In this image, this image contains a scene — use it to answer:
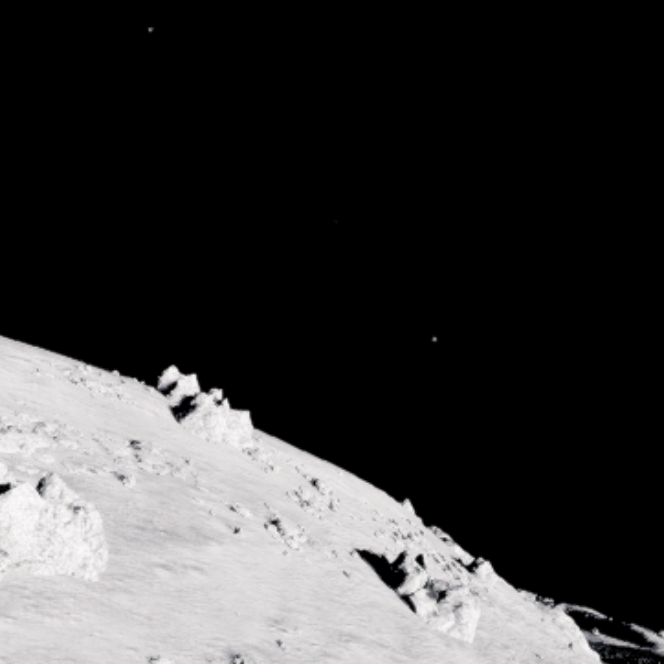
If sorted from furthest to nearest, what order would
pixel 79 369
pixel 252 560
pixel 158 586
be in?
pixel 79 369, pixel 252 560, pixel 158 586

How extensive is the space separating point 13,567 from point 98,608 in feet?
8.98

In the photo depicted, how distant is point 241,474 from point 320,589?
14050mm

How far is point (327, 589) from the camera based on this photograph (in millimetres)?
28269

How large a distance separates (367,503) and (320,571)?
90.0 ft

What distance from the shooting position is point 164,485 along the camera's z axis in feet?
101

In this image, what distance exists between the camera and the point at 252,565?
26.3 meters

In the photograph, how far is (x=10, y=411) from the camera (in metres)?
30.5

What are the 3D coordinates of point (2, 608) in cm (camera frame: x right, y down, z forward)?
(-857, 733, 1492)

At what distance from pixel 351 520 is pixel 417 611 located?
14252 millimetres

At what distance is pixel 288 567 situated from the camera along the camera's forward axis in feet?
93.6

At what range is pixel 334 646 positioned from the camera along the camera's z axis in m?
22.2

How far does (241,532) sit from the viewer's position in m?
29.1

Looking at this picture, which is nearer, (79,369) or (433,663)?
(433,663)

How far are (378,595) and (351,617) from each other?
5829 mm

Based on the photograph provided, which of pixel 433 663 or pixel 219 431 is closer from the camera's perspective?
pixel 433 663

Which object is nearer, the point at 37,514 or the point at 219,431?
the point at 37,514

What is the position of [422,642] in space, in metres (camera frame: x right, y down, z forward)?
(4.65, 15.98, 27.61)

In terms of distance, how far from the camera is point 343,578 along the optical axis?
102 ft

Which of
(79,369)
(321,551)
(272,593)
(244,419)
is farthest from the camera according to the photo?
(244,419)

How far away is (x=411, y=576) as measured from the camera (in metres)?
34.0

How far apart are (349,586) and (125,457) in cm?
1411

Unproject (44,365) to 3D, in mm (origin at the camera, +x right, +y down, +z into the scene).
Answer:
(-19574, 2827, 41623)
